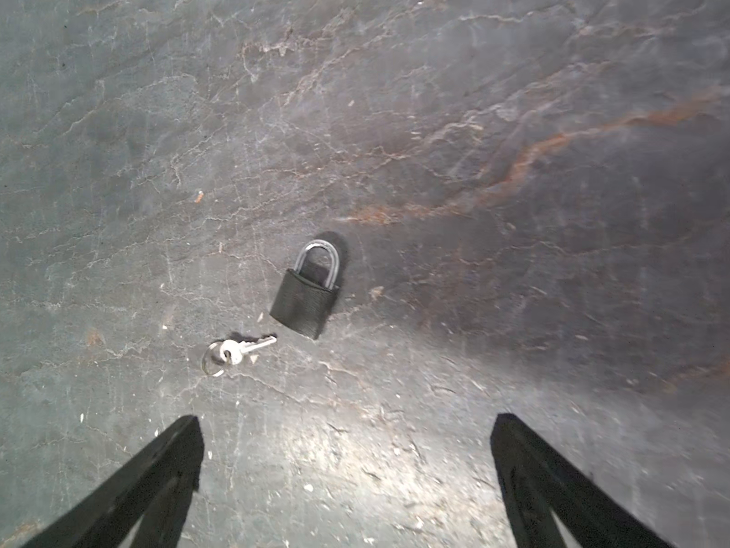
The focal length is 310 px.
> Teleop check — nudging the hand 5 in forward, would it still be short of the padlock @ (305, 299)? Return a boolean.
False
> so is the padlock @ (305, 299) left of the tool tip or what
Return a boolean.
True
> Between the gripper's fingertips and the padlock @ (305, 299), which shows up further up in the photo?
The padlock @ (305, 299)
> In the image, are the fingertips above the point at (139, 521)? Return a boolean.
True
